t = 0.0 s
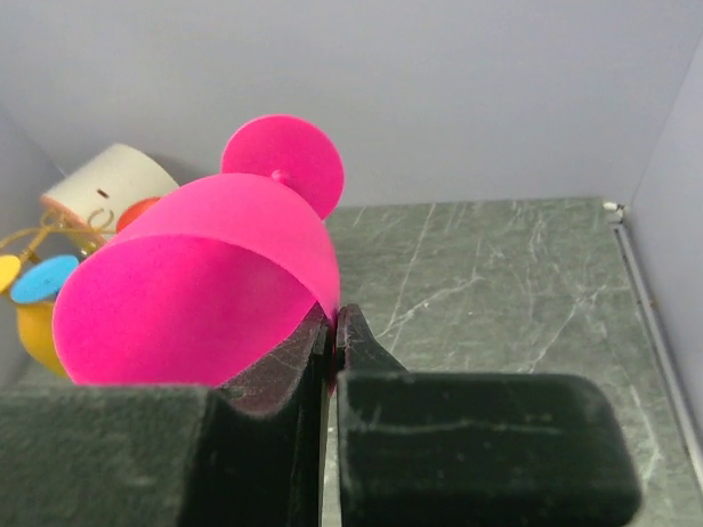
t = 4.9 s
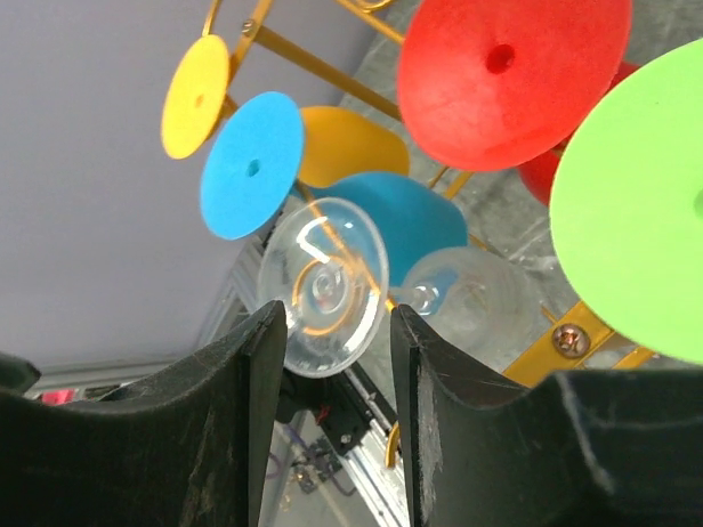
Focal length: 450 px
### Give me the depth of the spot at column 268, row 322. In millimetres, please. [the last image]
Approx. 122 millimetres

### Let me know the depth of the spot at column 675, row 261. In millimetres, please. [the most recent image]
Approx. 106 millimetres

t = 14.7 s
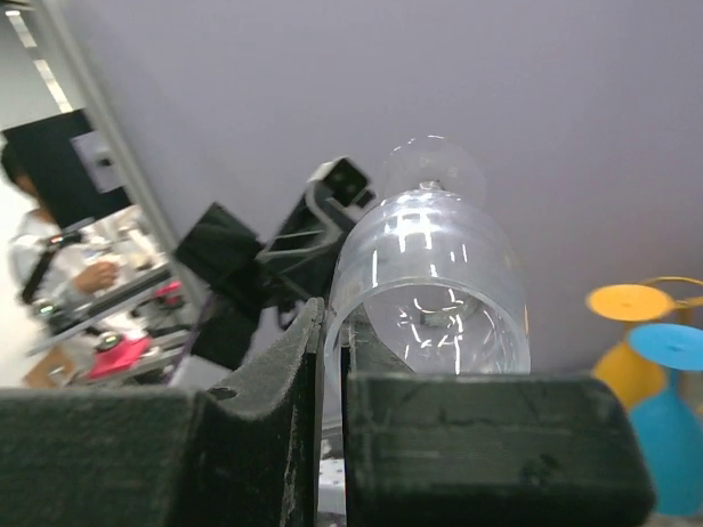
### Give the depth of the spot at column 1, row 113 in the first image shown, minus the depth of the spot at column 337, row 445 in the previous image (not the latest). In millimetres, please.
256 millimetres

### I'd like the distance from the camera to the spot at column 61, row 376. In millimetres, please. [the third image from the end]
Approx. 842 millimetres

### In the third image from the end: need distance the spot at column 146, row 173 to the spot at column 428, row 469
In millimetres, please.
Approx. 884 millimetres

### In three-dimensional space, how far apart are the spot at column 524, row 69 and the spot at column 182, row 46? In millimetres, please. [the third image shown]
Approx. 511 millimetres

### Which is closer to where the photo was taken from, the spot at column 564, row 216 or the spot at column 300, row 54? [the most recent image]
The spot at column 300, row 54

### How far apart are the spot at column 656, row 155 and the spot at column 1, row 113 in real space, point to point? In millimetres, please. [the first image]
Approx. 1220 millimetres

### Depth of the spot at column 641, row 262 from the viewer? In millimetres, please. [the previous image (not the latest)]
Approx. 111 millimetres

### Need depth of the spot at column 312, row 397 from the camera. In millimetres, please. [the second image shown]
Approx. 627 millimetres

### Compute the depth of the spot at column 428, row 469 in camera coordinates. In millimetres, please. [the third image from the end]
Approx. 30 millimetres

